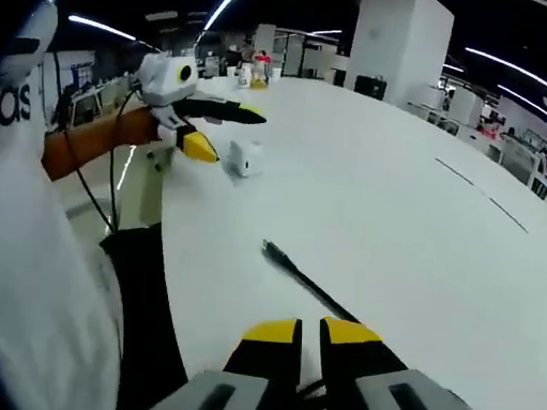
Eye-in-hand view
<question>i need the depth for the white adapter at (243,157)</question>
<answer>~271 mm</answer>
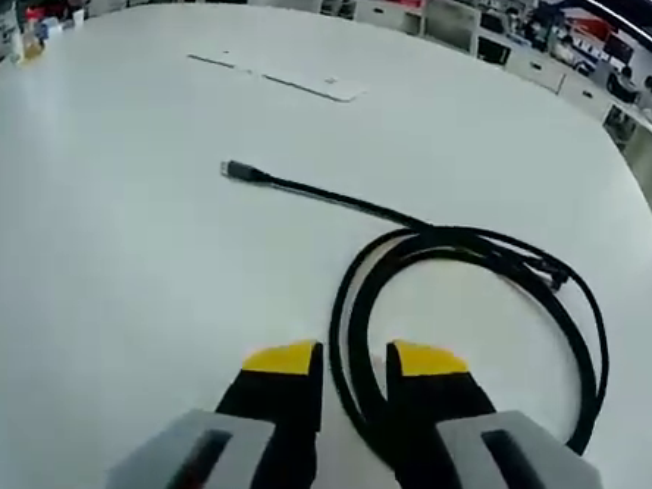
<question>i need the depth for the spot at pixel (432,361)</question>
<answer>~95 mm</answer>
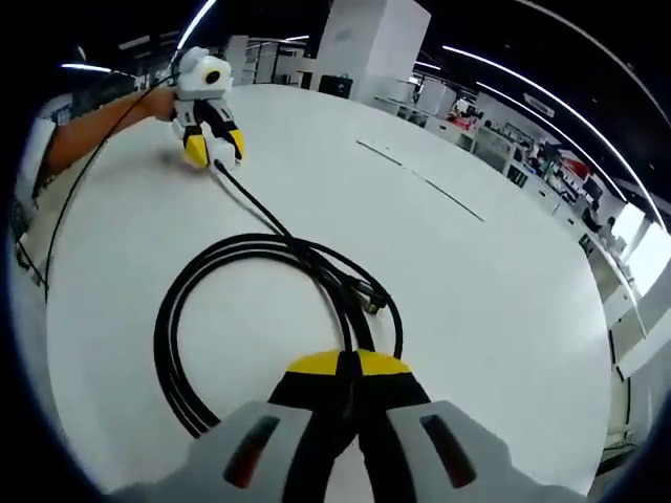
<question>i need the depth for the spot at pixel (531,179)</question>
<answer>~1429 mm</answer>
